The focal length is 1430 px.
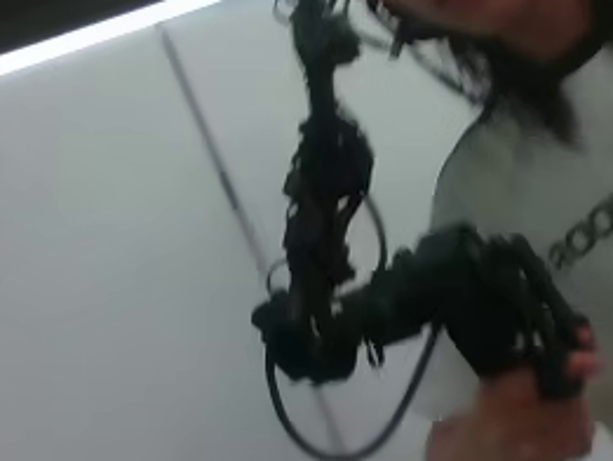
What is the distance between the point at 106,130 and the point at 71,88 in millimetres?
60

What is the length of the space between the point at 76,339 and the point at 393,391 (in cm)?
33.7

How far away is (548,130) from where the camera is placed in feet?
3.530

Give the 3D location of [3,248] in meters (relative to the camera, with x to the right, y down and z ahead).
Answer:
(-0.308, 0.017, 1.473)

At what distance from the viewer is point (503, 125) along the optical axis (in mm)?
1102

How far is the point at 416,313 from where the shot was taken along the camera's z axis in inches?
35.53

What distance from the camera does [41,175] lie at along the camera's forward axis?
4.934ft

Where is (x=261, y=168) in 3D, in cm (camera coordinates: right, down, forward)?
(-4.9, -6.8, 156.1)

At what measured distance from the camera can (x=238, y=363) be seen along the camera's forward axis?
4.899ft

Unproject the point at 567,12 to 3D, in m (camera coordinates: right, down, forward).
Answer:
(0.188, -0.157, 1.018)

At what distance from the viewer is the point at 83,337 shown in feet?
4.804

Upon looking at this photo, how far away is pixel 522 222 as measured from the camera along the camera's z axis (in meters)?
1.096

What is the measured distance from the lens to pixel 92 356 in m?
1.460

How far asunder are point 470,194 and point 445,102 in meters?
0.503

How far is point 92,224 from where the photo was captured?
150.0 centimetres

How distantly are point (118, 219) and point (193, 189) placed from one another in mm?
88
